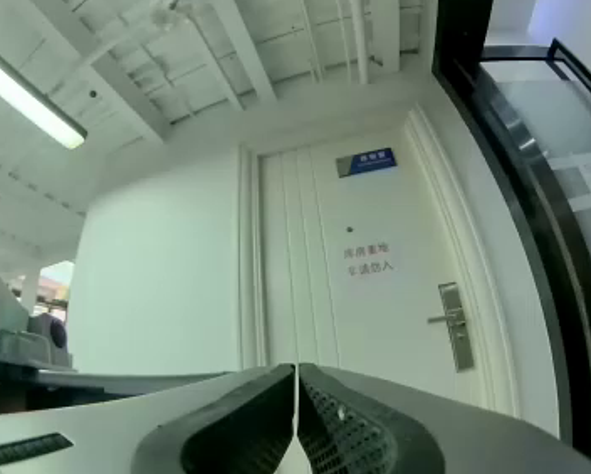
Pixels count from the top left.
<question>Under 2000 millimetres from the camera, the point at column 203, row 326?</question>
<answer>Yes</answer>
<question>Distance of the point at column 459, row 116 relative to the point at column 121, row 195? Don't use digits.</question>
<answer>Two thousand eighty millimetres</answer>
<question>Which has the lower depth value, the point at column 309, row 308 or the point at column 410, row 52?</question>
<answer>The point at column 309, row 308</answer>
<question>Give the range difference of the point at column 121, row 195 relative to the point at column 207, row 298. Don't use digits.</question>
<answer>Four hundred seventy-one millimetres</answer>
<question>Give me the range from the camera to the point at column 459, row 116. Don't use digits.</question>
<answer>One thousand eighty-four millimetres</answer>
